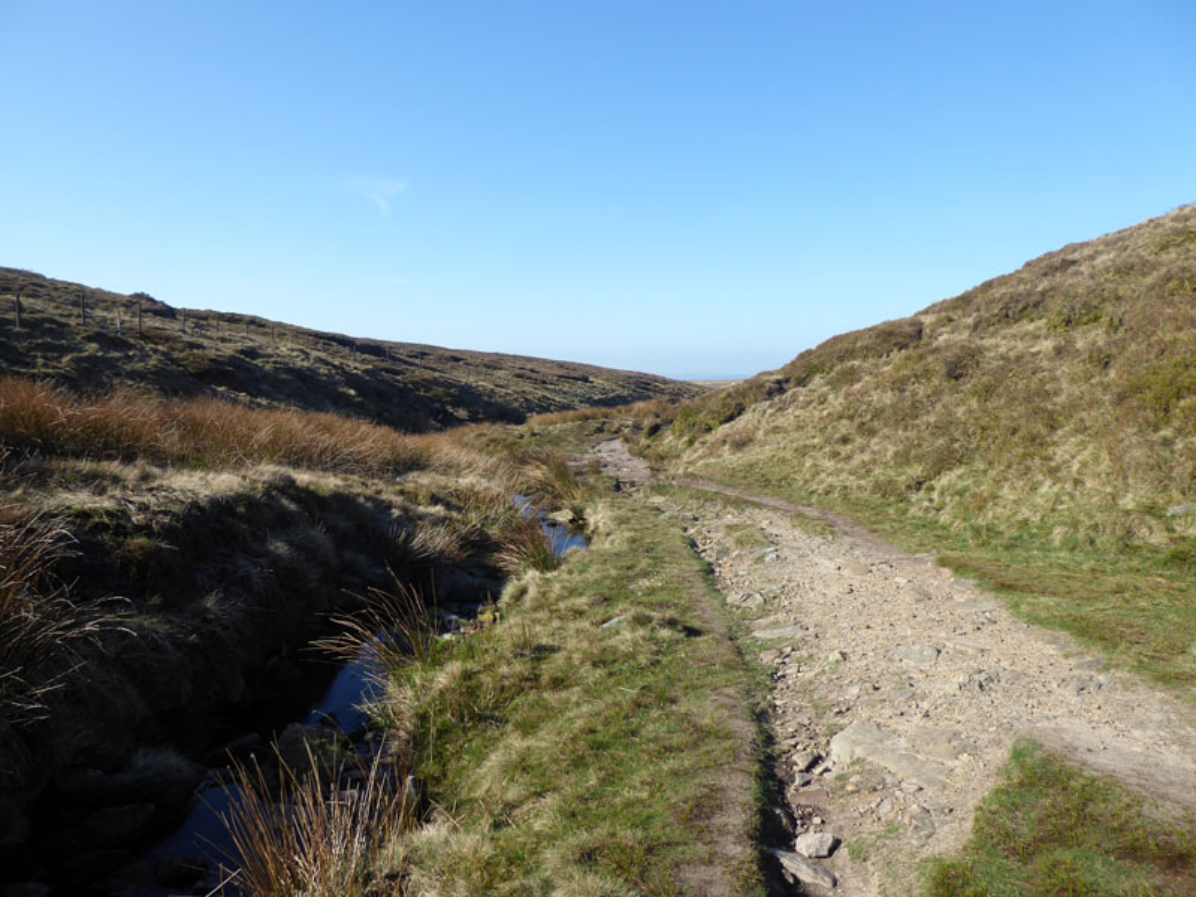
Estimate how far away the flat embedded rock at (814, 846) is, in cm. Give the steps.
Edges: (794, 844), (839, 844)
True size ≈ 37.2 cm
Apparent size = 839 − 794 = 45 px
Focal length ≈ 590 px
Depth = focal length × true size ÷ apparent size = 590 × 37.2 ÷ 45 = 487.7 cm
